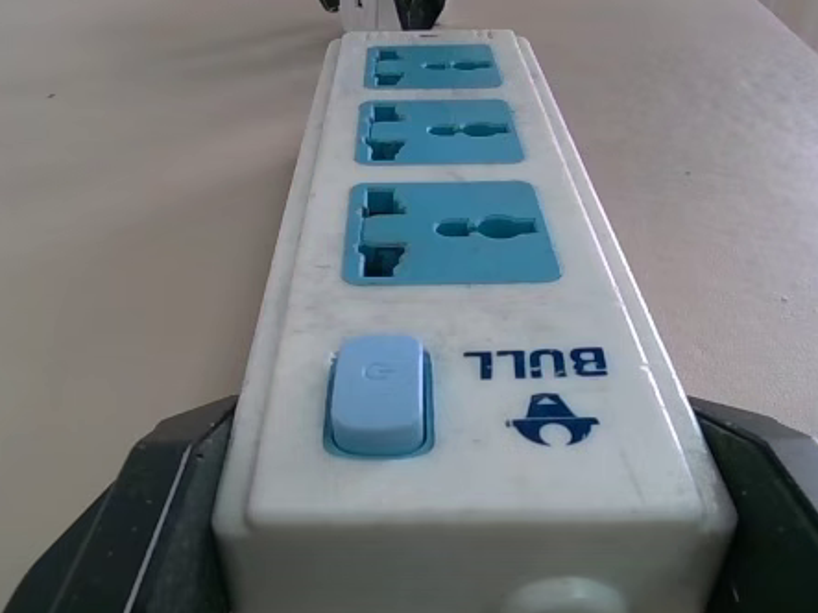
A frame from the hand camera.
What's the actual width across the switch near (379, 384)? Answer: Around 0.4 in.
